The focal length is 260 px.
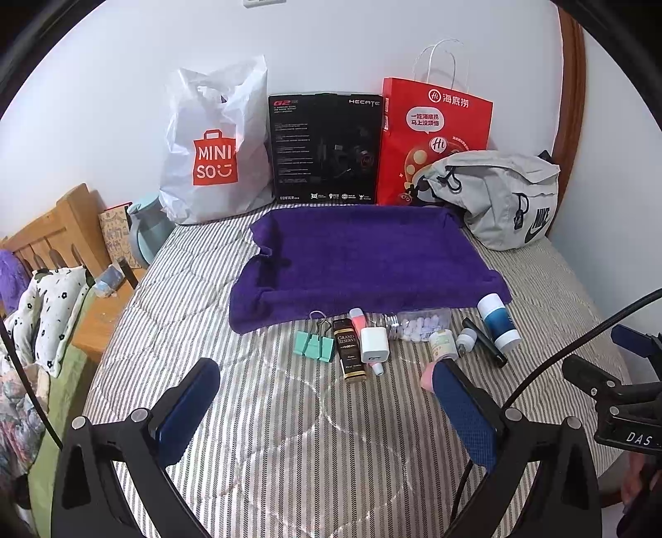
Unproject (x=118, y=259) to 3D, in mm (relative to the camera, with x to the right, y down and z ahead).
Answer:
(-578, -77, 526)

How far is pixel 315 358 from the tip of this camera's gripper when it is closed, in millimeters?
148

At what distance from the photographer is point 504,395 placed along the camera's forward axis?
0.22 metres

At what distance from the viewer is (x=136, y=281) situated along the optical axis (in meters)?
0.58

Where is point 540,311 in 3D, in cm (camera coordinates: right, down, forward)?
(34.8, 3.9, 30.5)

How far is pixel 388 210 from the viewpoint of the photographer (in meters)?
0.44

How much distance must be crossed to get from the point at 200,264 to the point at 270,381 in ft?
0.81

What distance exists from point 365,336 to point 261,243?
204 mm

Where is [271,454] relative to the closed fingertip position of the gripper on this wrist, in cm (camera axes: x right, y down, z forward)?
(-5.2, 12.0, 6.5)

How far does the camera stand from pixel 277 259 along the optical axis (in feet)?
1.24

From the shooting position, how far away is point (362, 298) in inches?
11.71

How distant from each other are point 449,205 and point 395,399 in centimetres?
41.6

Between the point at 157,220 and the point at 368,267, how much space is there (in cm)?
47.6

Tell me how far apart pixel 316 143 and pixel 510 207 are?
0.38 m

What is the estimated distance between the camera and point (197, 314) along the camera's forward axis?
12.40 inches

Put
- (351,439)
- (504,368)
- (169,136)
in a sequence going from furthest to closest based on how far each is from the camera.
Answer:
1. (169,136)
2. (504,368)
3. (351,439)

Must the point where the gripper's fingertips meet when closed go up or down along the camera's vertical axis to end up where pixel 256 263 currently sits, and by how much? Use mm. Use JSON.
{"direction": "up", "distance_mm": 66}

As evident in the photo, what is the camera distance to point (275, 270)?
360 mm

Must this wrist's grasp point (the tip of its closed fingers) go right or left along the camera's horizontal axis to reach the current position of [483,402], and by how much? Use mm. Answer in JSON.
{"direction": "right", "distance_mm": 55}

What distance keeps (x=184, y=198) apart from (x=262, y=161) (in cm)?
17.1

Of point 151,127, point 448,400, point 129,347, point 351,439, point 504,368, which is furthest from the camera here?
point 151,127

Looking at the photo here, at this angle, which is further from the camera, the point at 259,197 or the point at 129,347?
the point at 259,197

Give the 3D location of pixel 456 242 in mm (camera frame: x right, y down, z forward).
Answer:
(223, -77, 394)

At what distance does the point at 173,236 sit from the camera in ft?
1.50

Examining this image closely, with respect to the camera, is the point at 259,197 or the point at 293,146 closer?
the point at 293,146

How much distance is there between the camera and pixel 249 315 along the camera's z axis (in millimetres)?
284

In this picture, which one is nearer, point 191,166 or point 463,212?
point 191,166
